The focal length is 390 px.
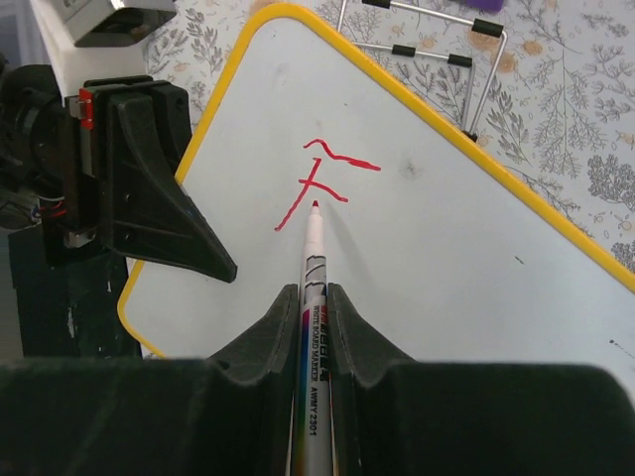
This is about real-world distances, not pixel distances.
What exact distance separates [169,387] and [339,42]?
0.587 ft

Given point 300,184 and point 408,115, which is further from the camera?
point 300,184

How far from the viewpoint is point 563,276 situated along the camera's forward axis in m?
0.189

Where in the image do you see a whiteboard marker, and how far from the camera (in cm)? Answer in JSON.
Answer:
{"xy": [314, 267], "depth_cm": 14.8}

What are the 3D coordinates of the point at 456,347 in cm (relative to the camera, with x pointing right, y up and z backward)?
(7.9, -6.0, -22.0)

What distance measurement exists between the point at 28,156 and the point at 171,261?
0.107m

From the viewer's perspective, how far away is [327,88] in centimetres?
18.7

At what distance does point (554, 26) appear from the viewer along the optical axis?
0.449m

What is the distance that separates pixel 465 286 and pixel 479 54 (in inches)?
14.10

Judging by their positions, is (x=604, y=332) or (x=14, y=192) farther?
(x=14, y=192)

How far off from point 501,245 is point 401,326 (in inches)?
2.84

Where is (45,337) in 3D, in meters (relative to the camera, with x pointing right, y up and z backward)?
(-0.284, -0.099, -0.401)

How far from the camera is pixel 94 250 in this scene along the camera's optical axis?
41.9 cm

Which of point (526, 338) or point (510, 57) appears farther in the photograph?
point (510, 57)

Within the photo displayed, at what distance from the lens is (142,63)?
9.16 inches

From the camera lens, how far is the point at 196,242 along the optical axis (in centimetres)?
23.9

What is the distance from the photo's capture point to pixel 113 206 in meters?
0.227

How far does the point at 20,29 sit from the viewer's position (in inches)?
19.96
